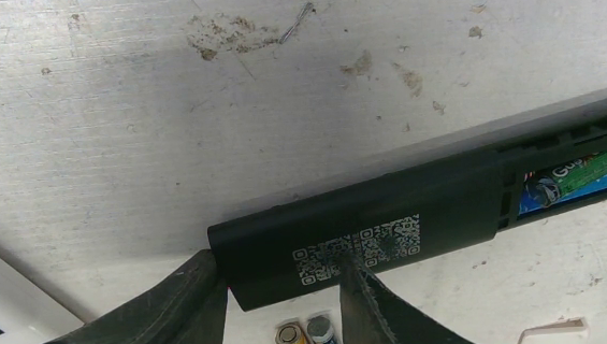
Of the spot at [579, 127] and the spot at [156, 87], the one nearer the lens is the spot at [156, 87].
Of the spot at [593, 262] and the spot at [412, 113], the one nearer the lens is the spot at [412, 113].
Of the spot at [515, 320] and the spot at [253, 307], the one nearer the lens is the spot at [253, 307].
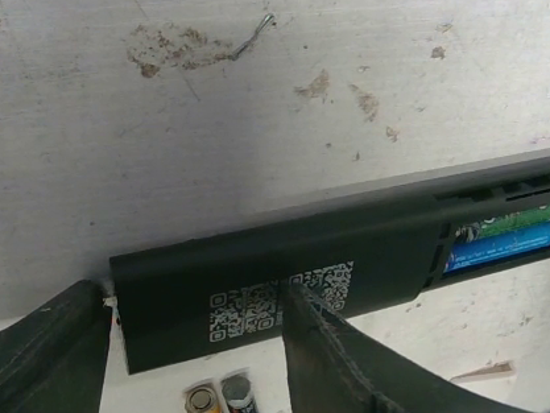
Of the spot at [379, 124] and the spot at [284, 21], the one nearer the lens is the spot at [284, 21].
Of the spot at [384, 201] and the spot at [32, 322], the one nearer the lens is the spot at [32, 322].
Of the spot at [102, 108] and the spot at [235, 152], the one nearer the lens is the spot at [102, 108].
